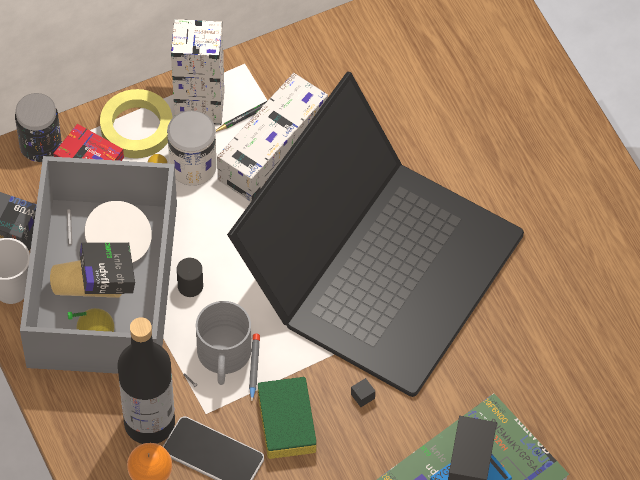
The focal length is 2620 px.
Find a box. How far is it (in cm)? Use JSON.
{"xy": [268, 136], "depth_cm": 405.4}
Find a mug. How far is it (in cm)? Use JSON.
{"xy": [223, 338], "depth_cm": 395.5}
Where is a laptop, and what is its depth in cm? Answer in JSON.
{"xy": [369, 247], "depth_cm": 402.9}
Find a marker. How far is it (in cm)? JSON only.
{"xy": [254, 364], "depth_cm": 392.6}
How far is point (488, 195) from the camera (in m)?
4.09
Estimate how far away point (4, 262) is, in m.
3.98
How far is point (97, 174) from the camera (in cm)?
399.7
